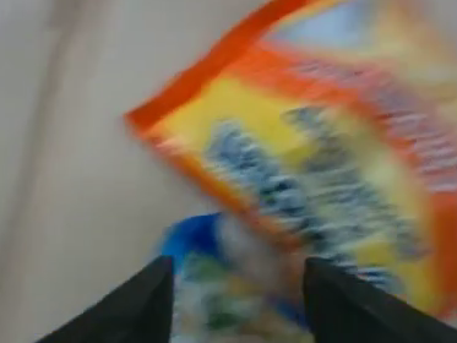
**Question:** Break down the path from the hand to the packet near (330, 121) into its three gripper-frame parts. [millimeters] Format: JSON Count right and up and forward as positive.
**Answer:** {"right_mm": 30, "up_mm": 37, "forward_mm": 33}

